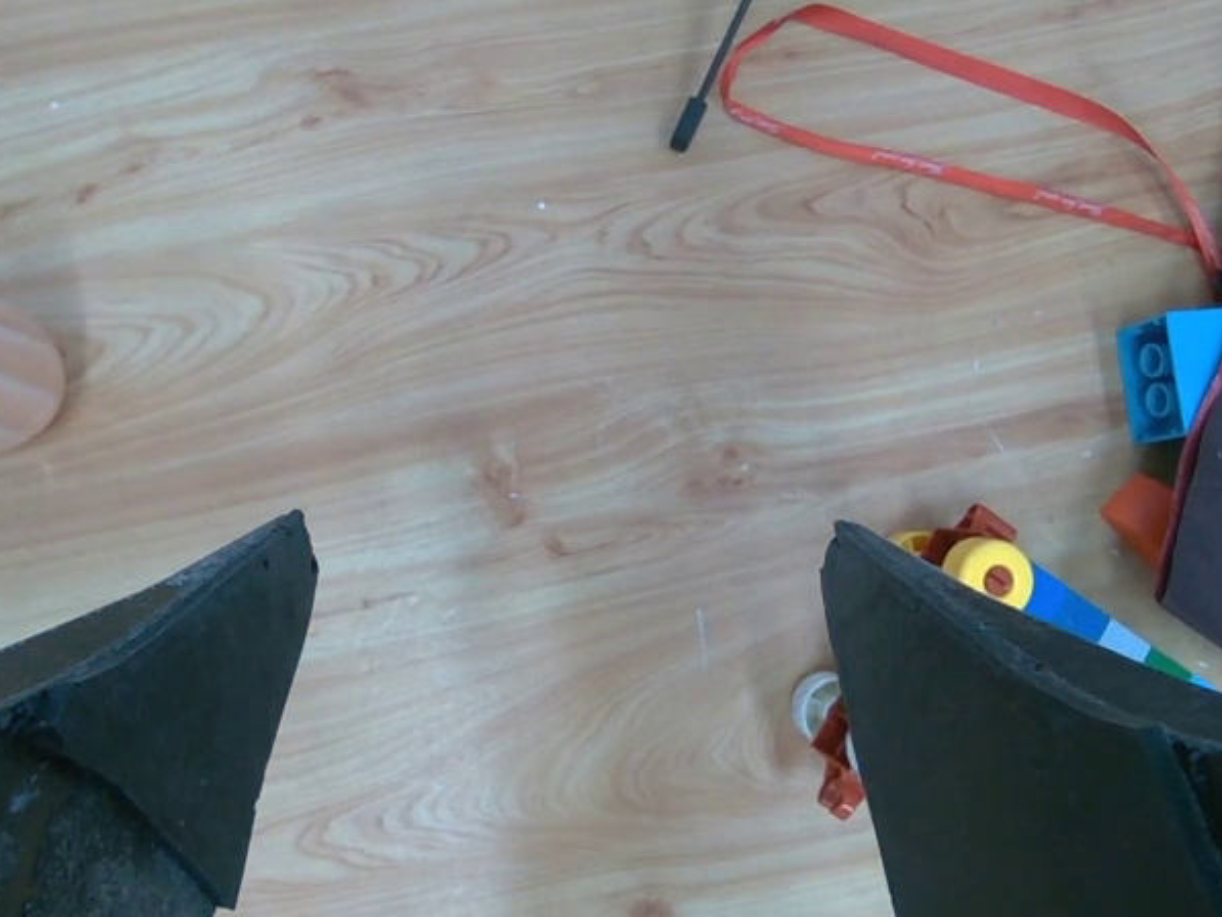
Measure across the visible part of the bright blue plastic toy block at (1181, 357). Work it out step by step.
Physical size ~ 4.3 cm
Edges: (1175, 311), (1191, 424)
Size in the image = sqrt((1191 - 1175)**2 + (424 - 311)**2) = 114 px
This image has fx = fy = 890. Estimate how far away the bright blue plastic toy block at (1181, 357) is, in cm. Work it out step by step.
Distance from the camera = focal length * physical size / size in the image = 890 * 4.3 / 114 = 33.6 cm
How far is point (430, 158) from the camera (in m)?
0.366
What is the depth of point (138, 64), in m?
0.368
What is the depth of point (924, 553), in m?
0.330
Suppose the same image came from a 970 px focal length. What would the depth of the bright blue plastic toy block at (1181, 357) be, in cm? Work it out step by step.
Distance from the camera = focal length * physical size / size in the image = 970 * 4.3 / 114 = 36.6 cm
